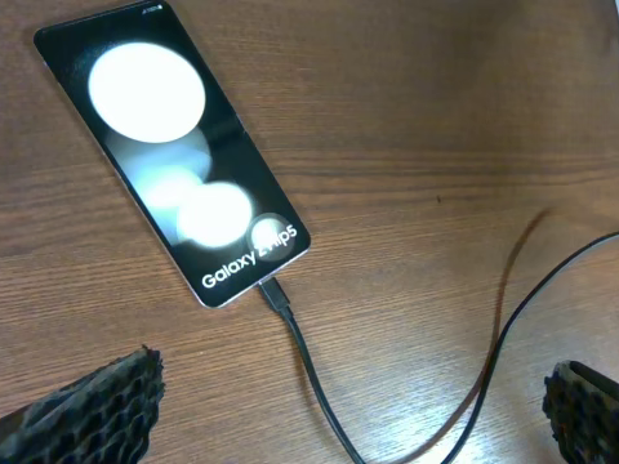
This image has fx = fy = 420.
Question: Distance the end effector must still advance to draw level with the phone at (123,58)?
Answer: 16.7 cm

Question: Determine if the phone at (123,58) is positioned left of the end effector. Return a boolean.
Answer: True

